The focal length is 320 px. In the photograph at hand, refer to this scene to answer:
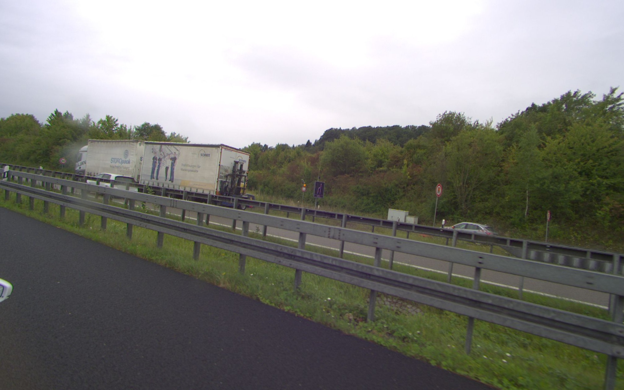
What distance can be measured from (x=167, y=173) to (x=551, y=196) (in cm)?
3292

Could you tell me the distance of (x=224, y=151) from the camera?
63.0 ft

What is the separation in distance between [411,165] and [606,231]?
23.0 m

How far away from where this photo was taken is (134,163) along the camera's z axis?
955 inches

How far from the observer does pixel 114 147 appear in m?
25.9

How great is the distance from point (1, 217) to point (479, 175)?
35611 mm

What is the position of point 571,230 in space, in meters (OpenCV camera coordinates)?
(20.98, 2.07, 26.03)

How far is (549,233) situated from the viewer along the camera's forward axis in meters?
27.2

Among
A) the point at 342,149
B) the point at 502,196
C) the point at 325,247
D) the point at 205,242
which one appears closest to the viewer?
the point at 205,242

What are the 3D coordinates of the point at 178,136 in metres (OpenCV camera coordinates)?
(-19.07, -9.19, 45.23)

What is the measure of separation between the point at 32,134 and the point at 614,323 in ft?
312

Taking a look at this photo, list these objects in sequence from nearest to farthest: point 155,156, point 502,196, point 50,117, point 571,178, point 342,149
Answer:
point 155,156
point 571,178
point 502,196
point 342,149
point 50,117

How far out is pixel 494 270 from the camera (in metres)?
3.72

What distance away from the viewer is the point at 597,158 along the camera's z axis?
1126 inches

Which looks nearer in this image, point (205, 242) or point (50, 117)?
point (205, 242)

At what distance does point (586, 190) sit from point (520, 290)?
3013 cm

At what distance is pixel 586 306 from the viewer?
19.6 ft

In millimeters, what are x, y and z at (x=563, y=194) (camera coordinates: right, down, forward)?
(21249, -781, 27265)

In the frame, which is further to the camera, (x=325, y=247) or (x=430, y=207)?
(x=430, y=207)

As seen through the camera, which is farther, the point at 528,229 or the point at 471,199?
the point at 471,199

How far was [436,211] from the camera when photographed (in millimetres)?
36202

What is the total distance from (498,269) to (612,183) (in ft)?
103

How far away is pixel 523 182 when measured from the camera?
97.1ft
